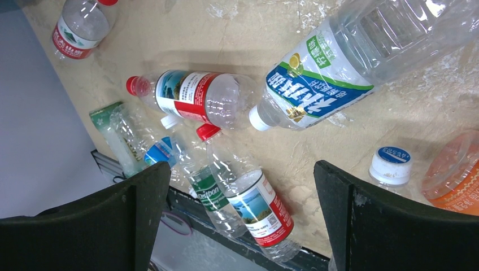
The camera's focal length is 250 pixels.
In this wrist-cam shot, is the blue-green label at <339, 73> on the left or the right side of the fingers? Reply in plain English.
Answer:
The lateral correction needed for the blue-green label at <339, 73> is to the right.
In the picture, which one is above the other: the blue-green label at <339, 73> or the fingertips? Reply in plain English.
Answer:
In the picture, the blue-green label at <339, 73> is above the fingertips.
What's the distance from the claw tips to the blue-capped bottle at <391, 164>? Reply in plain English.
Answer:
The gap from the gripper tips to the blue-capped bottle at <391, 164> is around 0.132 m.
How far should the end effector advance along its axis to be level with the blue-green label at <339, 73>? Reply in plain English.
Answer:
To be level with the blue-green label at <339, 73>, the gripper must still advance 0.057 m.
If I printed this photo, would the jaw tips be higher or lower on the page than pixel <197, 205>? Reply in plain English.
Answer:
The jaw tips are higher in the photo.
